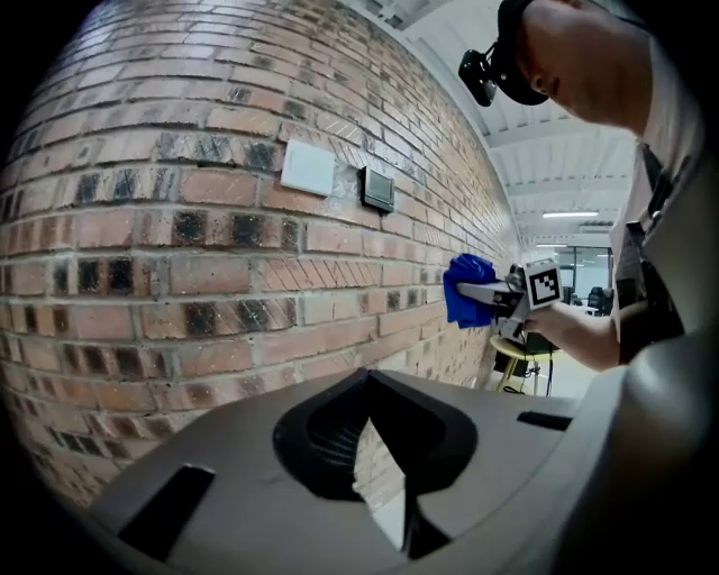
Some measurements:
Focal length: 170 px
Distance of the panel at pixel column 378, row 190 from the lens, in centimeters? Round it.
About 34 cm.
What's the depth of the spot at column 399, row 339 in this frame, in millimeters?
The spot at column 399, row 339 sits about 443 mm away.
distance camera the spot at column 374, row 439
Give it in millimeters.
Its depth is about 426 mm.
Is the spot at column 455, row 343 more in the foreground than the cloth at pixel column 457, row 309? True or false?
false
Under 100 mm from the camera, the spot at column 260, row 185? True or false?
false
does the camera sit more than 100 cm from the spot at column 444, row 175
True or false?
false
